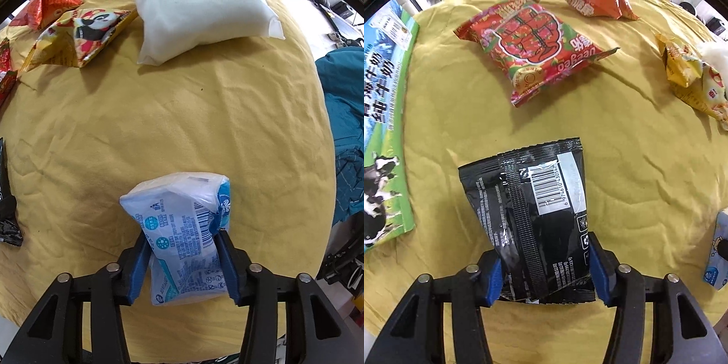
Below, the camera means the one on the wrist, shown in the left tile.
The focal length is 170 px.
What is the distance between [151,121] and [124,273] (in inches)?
3.51

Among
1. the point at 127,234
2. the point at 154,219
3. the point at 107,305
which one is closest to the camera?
the point at 107,305

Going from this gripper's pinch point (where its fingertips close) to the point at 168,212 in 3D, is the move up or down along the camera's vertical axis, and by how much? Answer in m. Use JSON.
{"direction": "up", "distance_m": 0.027}

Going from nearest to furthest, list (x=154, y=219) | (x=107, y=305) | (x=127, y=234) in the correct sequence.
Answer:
(x=107, y=305)
(x=154, y=219)
(x=127, y=234)

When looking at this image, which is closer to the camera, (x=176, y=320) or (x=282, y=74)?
(x=282, y=74)

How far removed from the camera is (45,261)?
0.398ft

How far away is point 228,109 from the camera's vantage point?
0.105m

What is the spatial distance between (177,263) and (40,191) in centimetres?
12.7

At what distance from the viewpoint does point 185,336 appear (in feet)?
0.438

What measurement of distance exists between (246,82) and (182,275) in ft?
0.447

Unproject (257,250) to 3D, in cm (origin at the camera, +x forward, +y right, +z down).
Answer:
(12.0, 5.9, 5.4)

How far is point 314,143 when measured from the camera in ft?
0.367

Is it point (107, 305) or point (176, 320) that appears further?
point (176, 320)

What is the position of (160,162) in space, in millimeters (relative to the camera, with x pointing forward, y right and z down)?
(109, -14, -12)

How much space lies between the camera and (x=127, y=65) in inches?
3.92

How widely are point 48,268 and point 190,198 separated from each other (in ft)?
0.553

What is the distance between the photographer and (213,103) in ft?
0.342

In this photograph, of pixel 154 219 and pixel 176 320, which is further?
pixel 176 320

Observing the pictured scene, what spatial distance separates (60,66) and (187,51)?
110 millimetres

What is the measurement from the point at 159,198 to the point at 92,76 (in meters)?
0.105

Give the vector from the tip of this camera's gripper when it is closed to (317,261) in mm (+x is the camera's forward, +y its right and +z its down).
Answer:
(1, 146, 41)

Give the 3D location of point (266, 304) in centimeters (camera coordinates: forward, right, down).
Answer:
(4.5, 3.1, 4.4)

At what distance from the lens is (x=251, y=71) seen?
10.1 centimetres

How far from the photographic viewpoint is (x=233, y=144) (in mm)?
108

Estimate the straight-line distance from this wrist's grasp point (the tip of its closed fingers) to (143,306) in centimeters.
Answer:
8.3

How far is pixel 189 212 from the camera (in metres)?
0.091

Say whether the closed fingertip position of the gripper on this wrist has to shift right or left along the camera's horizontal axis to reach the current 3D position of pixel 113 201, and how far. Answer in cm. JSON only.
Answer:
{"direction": "left", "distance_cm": 4.9}
